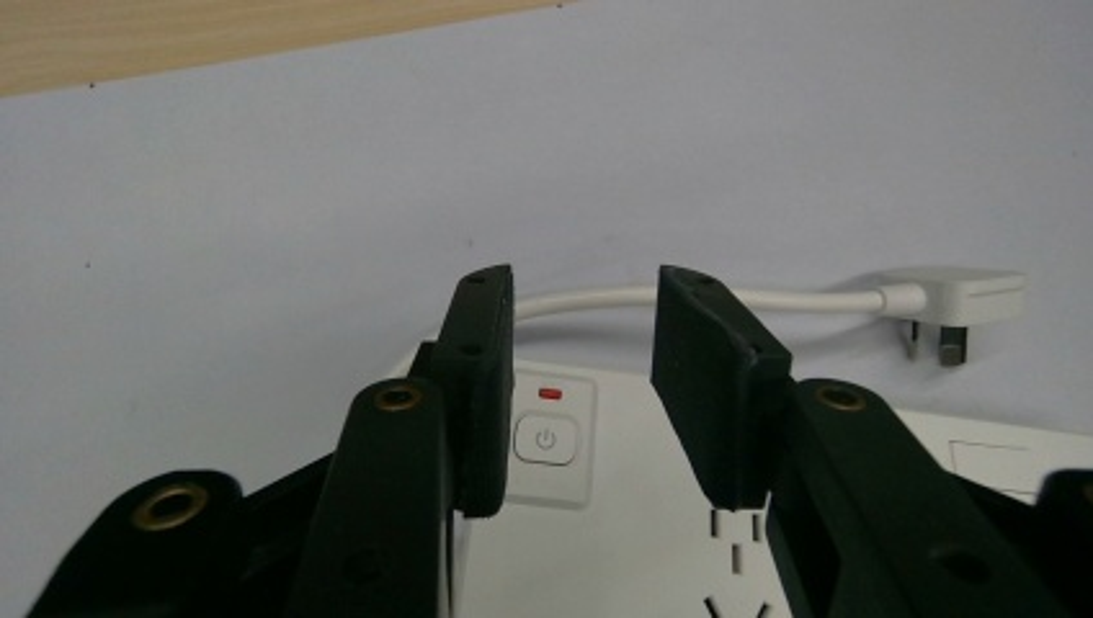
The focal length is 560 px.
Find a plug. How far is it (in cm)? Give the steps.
Location: (973, 294)
Edge pixels: (890, 316), (1019, 316)
Apparent size = 1019 - 890 = 129 px
Physical size ≈ 4.4 cm
Distance from the camera = focal length · physical size / apparent size = 560 · 4.4 / 129 = 19.1 cm
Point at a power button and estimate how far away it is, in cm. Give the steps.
Location: (545, 444)
Edge pixels: (543, 461), (548, 415)
Apparent size = √((548 - 543)² + (461 - 415)²) = 46 px
Physical size ≈ 1.3 cm
Distance from the camera = focal length · physical size / apparent size = 560 · 1.3 / 46 = 15.8 cm
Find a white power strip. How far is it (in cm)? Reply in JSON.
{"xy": [635, 557], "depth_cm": 15.6}
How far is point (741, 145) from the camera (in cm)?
24.7
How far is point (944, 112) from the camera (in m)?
0.270
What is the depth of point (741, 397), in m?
0.080
